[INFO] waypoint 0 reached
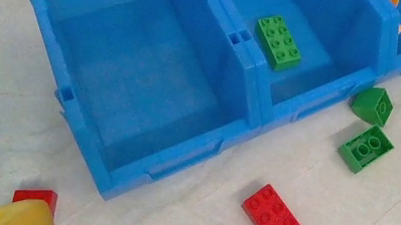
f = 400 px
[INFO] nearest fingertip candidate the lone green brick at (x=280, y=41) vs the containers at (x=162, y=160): The containers.
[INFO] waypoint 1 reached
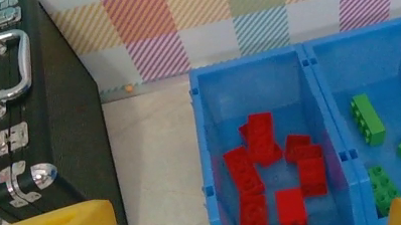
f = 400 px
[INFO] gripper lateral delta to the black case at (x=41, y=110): 20 cm left.
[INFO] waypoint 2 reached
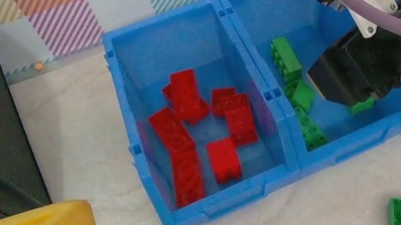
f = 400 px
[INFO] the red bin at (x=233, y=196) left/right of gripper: Left.
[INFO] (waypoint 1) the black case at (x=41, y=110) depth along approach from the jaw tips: 25 cm.
